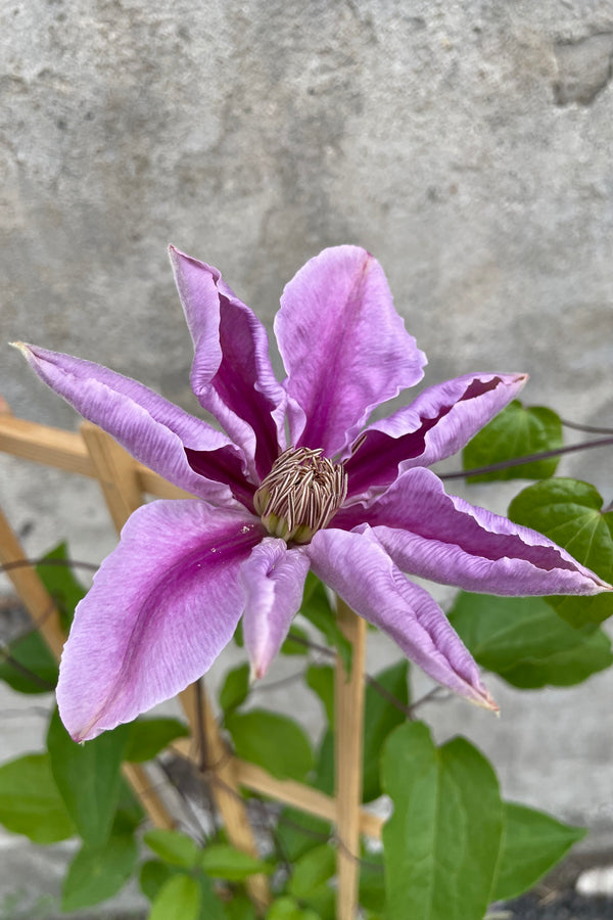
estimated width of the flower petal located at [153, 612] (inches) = 1.5
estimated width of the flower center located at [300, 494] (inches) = 1.0
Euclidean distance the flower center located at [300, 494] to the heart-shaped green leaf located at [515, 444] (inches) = 4.1
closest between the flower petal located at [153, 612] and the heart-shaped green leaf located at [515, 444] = flower petal
